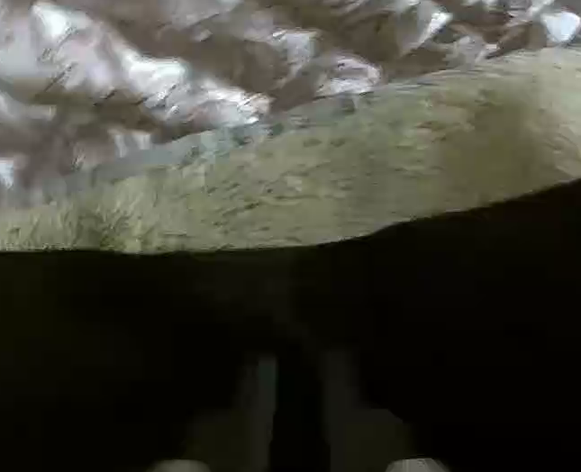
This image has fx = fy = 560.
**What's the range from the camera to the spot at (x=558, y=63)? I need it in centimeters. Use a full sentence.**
The z-distance from the camera to the spot at (x=558, y=63) is 15.0 centimeters.

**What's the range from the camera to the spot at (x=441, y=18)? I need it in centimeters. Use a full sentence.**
The z-distance from the camera to the spot at (x=441, y=18) is 17.4 centimeters.

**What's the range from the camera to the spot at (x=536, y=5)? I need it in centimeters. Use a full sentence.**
The z-distance from the camera to the spot at (x=536, y=5) is 17.7 centimeters.

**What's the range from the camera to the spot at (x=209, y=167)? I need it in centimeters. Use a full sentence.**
The z-distance from the camera to the spot at (x=209, y=167) is 15.7 centimeters.

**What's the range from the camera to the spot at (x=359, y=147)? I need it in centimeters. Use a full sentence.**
The z-distance from the camera to the spot at (x=359, y=147) is 15.1 centimeters.

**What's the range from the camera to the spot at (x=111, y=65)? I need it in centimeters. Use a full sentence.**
The z-distance from the camera to the spot at (x=111, y=65) is 16.2 centimeters.

